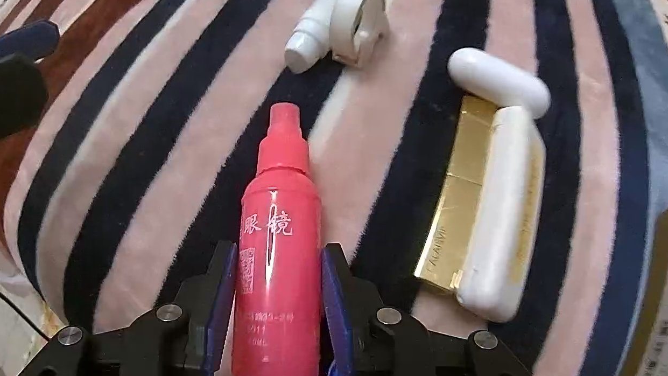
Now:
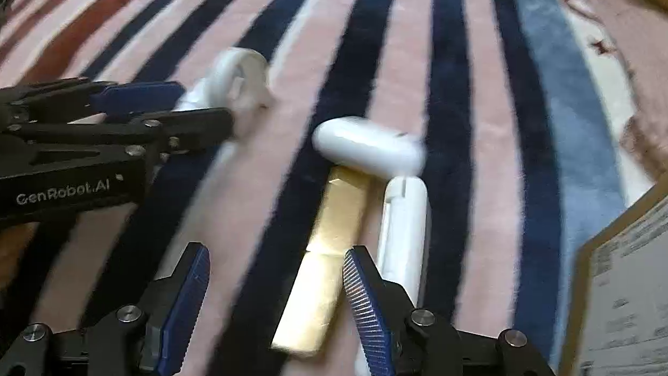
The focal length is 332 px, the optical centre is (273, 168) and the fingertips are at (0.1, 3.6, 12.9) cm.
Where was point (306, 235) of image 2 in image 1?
[445, 159]
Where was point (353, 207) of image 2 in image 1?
[484, 136]
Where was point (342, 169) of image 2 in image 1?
[473, 99]
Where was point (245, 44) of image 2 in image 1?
out of view
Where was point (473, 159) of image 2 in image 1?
[579, 108]
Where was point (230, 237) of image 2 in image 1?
[357, 160]
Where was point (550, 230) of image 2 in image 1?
[638, 189]
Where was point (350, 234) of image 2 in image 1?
[482, 162]
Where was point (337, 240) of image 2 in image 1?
[471, 167]
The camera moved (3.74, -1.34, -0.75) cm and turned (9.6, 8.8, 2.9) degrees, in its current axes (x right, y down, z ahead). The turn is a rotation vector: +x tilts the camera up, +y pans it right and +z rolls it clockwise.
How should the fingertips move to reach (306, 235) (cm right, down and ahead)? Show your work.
Same point in image 1: (445, 159)
Lens distortion: too large to triangulate
Depth by eye ≈ 15.3 cm
Right of the camera = (x - centre x) × depth / focal length = (306 - 273) × 15.3 / 332 = 1.5 cm
Down from the camera = (y - centre y) × depth / focal length = (235 - 168) × 15.3 / 332 = 3.1 cm
From the fingertips = (right, down, depth) - fingertips = (1.5, 3.1, 15.3) - (0.1, 3.6, 12.9) = (1.4, -0.5, 2.4) cm
Between the fingers? no
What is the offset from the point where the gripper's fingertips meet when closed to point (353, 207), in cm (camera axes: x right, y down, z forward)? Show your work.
Same point in image 1: (484, 136)
Lens distortion: too large to triangulate
Depth by eye ≈ 14.3 cm
Right of the camera = (x - centre x) × depth / focal length = (353 - 273) × 14.3 / 332 = 3.4 cm
Down from the camera = (y - centre y) × depth / focal length = (207 - 168) × 14.3 / 332 = 1.7 cm
From the fingertips = (right, down, depth) - fingertips = (3.4, 1.7, 14.3) - (0.1, 3.6, 12.9) = (3.3, -1.9, 1.4) cm
Between the fingers? no
